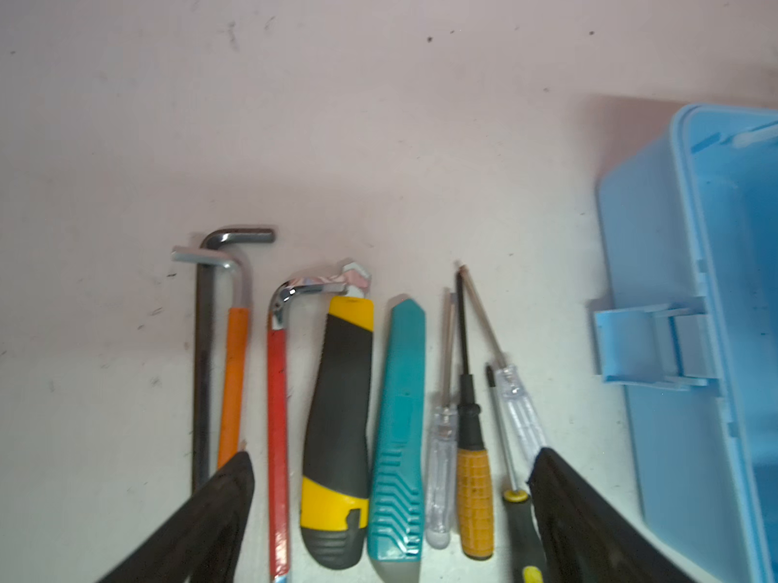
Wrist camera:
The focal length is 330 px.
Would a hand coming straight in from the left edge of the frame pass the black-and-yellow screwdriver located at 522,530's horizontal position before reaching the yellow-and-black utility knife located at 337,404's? no
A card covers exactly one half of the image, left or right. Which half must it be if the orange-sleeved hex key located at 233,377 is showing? right
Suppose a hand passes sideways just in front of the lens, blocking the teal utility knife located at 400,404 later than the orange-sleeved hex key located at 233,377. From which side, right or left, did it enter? left
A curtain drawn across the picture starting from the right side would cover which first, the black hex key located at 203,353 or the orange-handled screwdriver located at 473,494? the orange-handled screwdriver
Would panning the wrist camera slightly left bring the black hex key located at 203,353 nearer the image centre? yes
